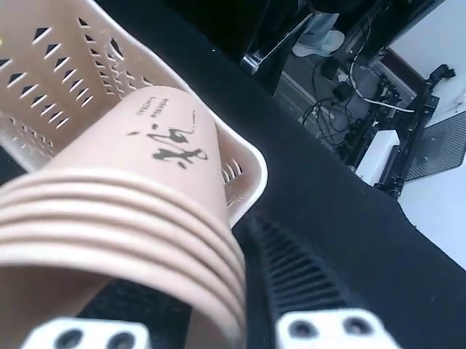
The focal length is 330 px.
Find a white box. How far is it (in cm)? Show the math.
Pixel: (380, 155)
Opposite edges: (367, 149), (386, 160)
Size in the image = sqrt((386 - 367)^2 + (160 - 149)^2) = 22 px
Physical size ≈ 5.7 cm
Depth = focal length * physical size / size in the image = 330 * 5.7 / 22 = 85.5 cm
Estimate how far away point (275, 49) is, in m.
0.505
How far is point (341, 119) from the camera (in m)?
0.958
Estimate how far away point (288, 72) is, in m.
0.944
